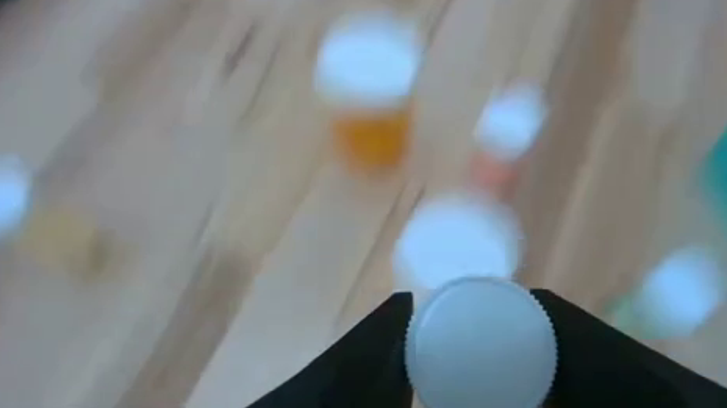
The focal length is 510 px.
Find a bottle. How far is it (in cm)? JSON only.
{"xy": [371, 55], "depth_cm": 23.2}
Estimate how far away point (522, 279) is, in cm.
26.5
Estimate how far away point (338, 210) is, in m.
0.273
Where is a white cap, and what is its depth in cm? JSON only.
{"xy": [482, 338], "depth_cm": 9.1}
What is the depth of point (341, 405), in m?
0.060
